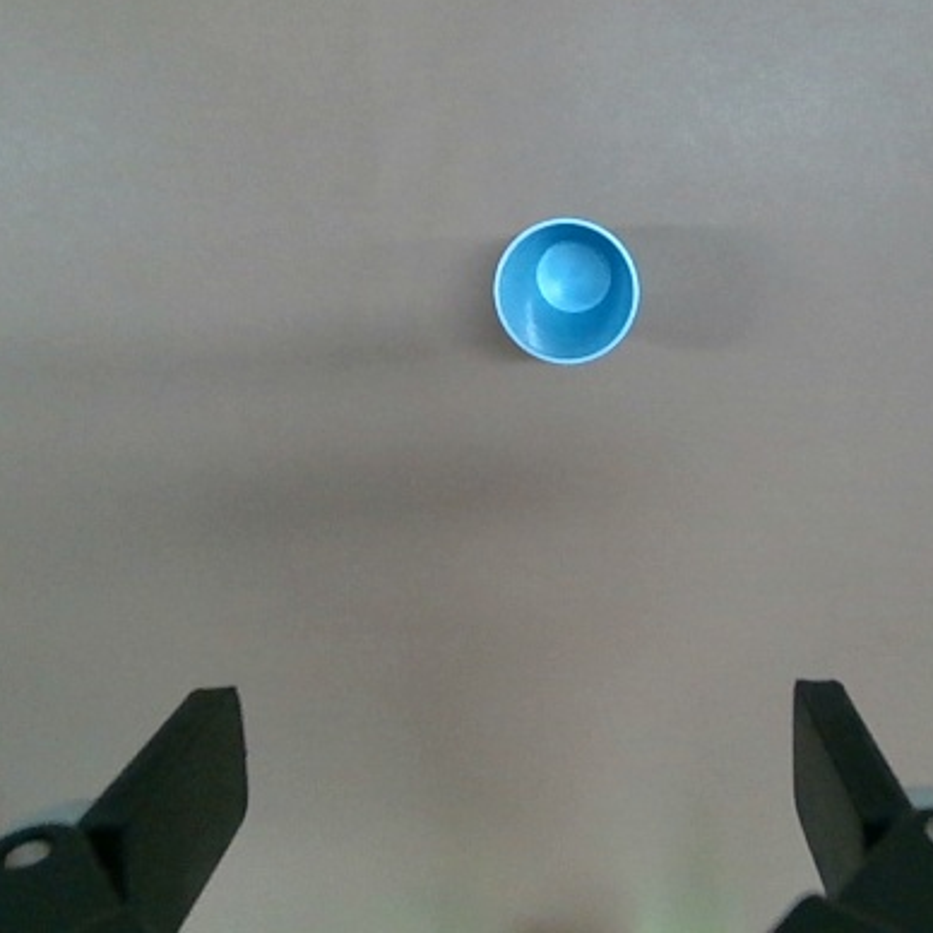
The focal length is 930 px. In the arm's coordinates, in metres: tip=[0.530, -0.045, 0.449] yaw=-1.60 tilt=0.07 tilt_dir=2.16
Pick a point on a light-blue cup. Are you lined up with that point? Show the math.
Light-blue cup: at (566, 277)
Spot straight below the gripper: (594, 359)
Error right in the image ≈ -0.020 m
Error up in the image ≈ 0.043 m
Image right, in the arm's axes = (cos(yaw), sin(yaw)) = (cos(-1.60), sin(-1.60)) = (-0.029, -1.000)
Image up, in the arm's axes = (-sin(yaw), cos(yaw)) = (1.000, -0.029)
Move = error right × image right + error up × image up = -0.020 × (-0.029, -1.000) + 0.043 × (1.000, -0.029) = (0.044, 0.019) m
New position = tip + move = (0.530, -0.045) + (0.044, 0.019) = (0.574, -0.026) m
Length of the move = √(0.044² + 0.019²) = 0.048 m
Lined up (within 0.02 m)? 0.048 ≥ 0.02, so no
